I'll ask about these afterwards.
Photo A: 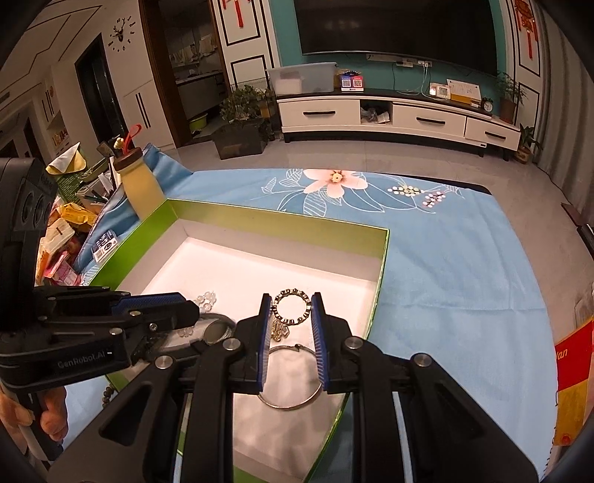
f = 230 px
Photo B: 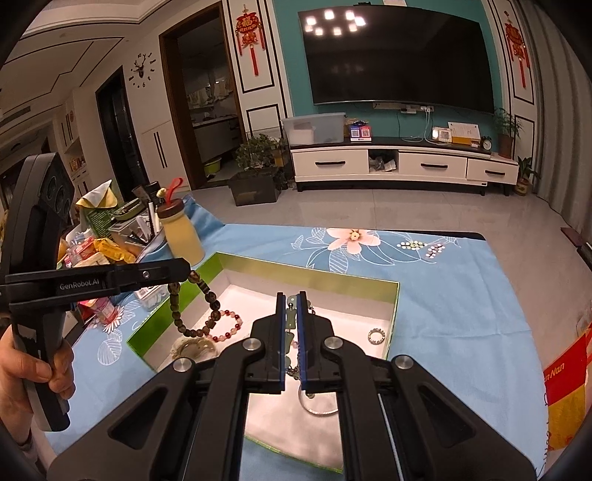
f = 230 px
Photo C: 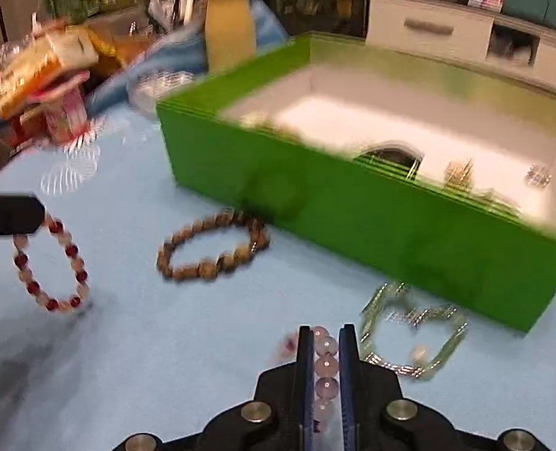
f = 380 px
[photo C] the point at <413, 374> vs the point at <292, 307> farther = The point at <292, 307>
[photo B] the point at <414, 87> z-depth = 136 cm
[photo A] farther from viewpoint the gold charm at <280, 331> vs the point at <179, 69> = The point at <179, 69>
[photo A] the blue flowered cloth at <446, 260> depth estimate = 23 cm
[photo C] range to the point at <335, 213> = 21 cm
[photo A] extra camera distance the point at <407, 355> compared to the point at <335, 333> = 8 cm
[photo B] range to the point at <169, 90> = 191 cm
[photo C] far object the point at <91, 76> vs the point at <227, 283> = The point at <91, 76>
